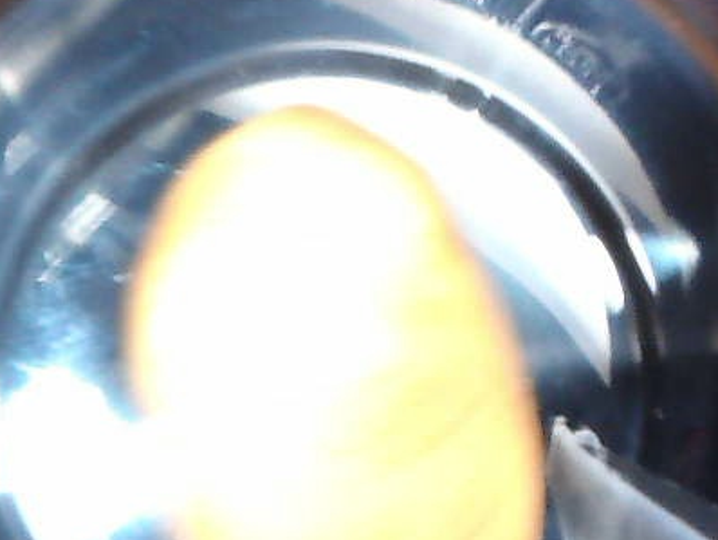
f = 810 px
| the orange-brown potato at pixel <327, 400> distance from viewpoint (cm) | 11 |
| true distance the spot at <529, 372> to the orange-brown potato at pixel <327, 400> (cm) | 7 |
| measured distance the spot at <282, 71> to the spot at <495, 51> (cm) | 4 |
| closest between the spot at <455, 445> and the spot at <495, 51> | spot at <455, 445> |
| depth of the spot at <529, 372> (cm) | 17 |
| viewer distance to the spot at <282, 71> (cm) | 17 |
| the spot at <307, 248> or the spot at <8, 329> in front | spot at <307, 248> |
| viewer distance to the spot at <466, 159> (cm) | 17 |
